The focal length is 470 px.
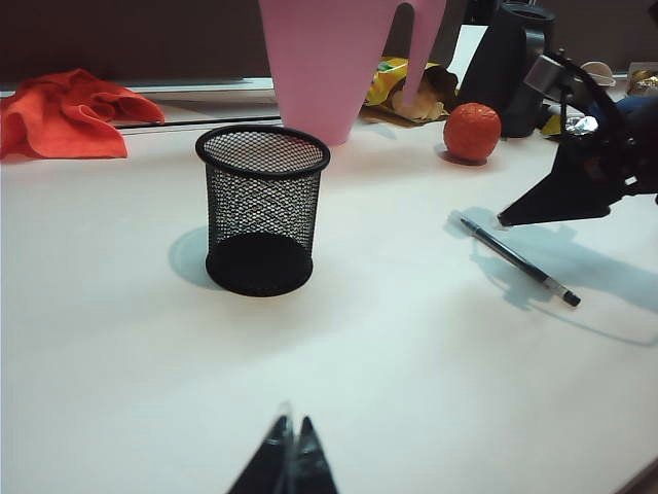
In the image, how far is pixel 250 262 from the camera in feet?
1.09

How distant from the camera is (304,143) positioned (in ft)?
1.13

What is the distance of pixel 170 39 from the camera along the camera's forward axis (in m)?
0.64

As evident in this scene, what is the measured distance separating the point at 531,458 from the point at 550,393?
0.182ft

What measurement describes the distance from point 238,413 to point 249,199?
13.0 centimetres

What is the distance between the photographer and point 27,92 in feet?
1.75

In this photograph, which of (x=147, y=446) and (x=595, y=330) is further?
(x=595, y=330)

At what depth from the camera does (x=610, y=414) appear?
0.29m

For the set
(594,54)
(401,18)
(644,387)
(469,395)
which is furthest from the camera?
(594,54)

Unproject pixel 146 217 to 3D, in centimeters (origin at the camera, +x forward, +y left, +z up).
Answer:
(40.6, 16.6, 2.6)

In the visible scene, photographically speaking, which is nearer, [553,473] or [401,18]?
[553,473]

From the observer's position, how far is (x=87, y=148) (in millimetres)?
493

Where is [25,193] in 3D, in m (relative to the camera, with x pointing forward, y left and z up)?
(0.411, 0.274, 0.048)

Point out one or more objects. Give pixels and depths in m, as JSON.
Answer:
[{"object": "pen basket", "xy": [262, 211], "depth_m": 0.306}, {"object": "crumpled orange cloth", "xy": [65, 112], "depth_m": 0.527}, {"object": "bare white counter", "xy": [411, 391], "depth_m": 0.283}, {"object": "orange ball", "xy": [472, 130], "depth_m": 0.578}]

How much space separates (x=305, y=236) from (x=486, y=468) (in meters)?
0.18

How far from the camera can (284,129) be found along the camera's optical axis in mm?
352

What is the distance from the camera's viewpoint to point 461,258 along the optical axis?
1.365 ft

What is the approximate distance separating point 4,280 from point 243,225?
0.548ft
